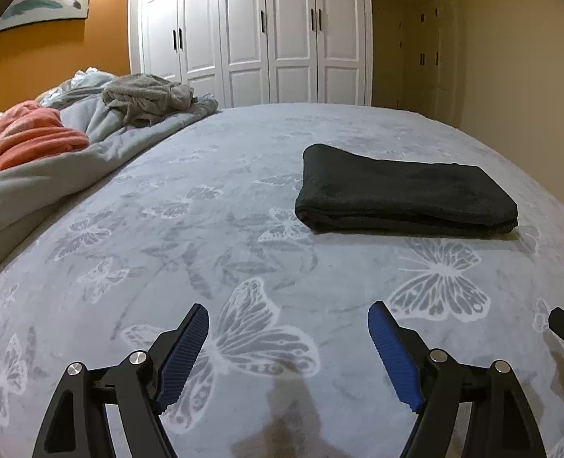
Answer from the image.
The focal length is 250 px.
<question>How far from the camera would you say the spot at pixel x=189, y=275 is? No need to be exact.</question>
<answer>That's 22 centimeters.</answer>
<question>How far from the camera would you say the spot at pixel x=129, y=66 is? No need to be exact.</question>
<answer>That's 170 centimeters.</answer>
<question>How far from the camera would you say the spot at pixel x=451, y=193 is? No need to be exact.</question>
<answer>That's 26 centimeters.</answer>
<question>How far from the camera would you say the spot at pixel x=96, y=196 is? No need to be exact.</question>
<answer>That's 43 centimeters.</answer>
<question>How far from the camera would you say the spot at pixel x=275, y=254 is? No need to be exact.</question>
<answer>That's 24 centimeters.</answer>
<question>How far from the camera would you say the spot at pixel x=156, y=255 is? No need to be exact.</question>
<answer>That's 25 centimeters.</answer>
